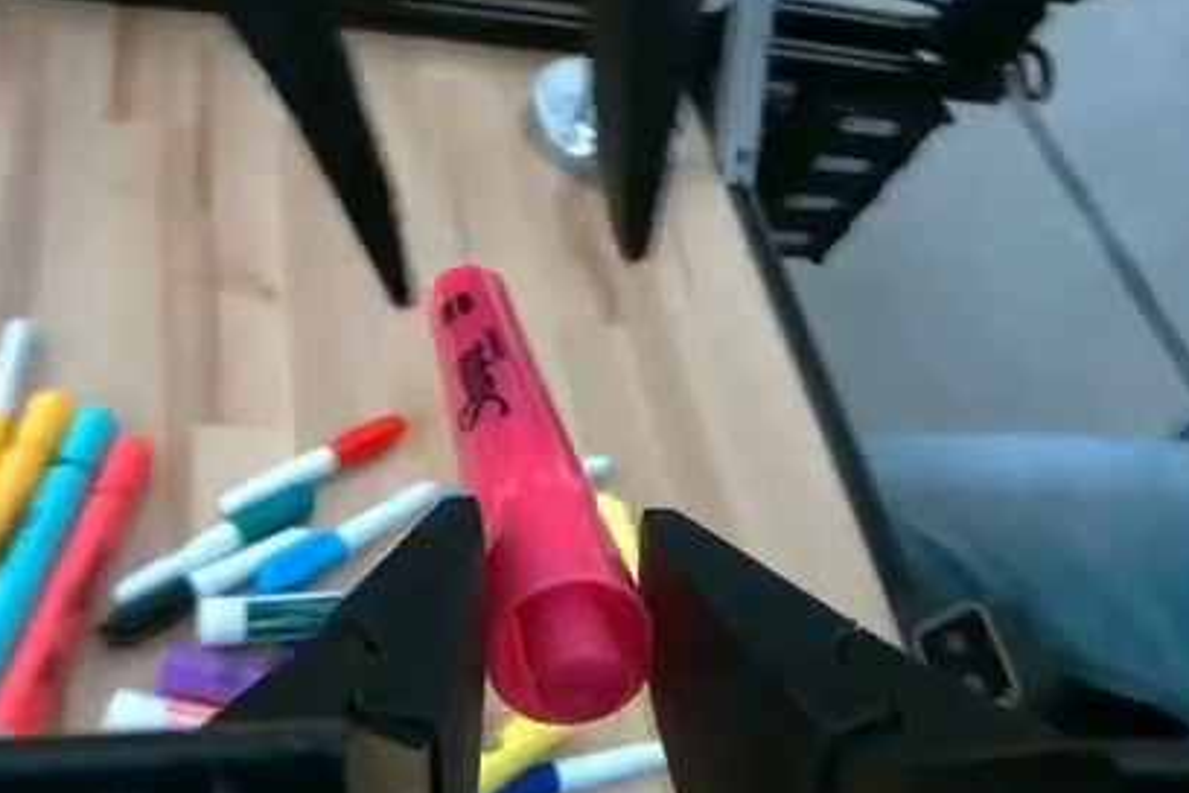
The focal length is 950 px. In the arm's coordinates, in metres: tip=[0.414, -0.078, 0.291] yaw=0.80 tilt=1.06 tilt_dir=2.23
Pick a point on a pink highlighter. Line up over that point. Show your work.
Pink highlighter: pixel (569, 619)
Where the gripper would land: (576, 546)
Offset right in the image ≈ -0.004 m
Offset up in the image ≈ -0.013 m
Image right, in the arm's axes = (cos(yaw), sin(yaw)) = (cos(0.80), sin(0.80)) = (0.697, 0.717)
Image up, in the arm's axes = (-sin(yaw), cos(yaw)) = (-0.717, 0.697)
Move = offset right × image right + offset up × image up = -0.004 × (0.697, 0.717) + (-0.013) × (-0.717, 0.697) = (0.007, -0.012) m
New position = tip + move = (0.414, -0.078) + (0.007, -0.012) = (0.421, -0.090) m
Distance to move = √(0.007² + (-0.012)²) = 0.014 m
Already lined up (within 0.02 m)? 0.014 < 0.02, so yes
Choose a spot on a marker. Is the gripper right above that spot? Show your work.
Marker: pixel (368, 435)
Where the gripper would land: (576, 546)
Offset right in the image ≈ -0.003 m
Offset up in the image ≈ 0.191 m
Image right, in the arm's axes = (cos(yaw), sin(yaw)) = (cos(0.80), sin(0.80)) = (0.697, 0.717)
Image up, in the arm's axes = (-sin(yaw), cos(yaw)) = (-0.717, 0.697)
Move = offset right × image right + offset up × image up = -0.003 × (0.697, 0.717) + 0.191 × (-0.717, 0.697) = (-0.139, 0.131) m
New position = tip + move = (0.414, -0.078) + (-0.139, 0.131) = (0.275, 0.053) m
Distance to move = √((-0.139)² + 0.131²) = 0.191 m
Lined up (within 0.02 m)? 0.191 ≥ 0.02, so no
